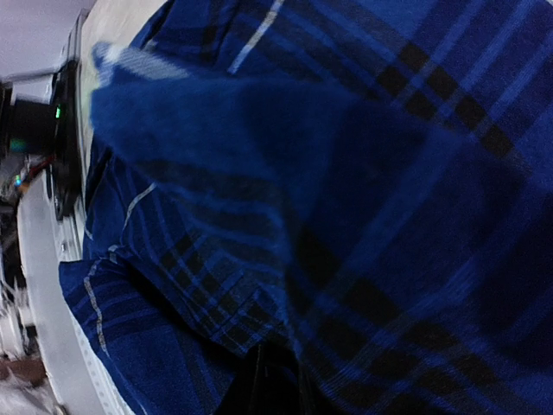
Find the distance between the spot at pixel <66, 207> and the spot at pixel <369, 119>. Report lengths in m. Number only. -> 0.273
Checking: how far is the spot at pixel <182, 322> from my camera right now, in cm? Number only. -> 11.3
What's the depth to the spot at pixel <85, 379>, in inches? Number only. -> 9.4
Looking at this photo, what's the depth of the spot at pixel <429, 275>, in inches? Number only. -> 2.4
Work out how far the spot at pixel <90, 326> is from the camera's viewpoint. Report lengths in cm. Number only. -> 11.1
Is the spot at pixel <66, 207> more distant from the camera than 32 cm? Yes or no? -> no
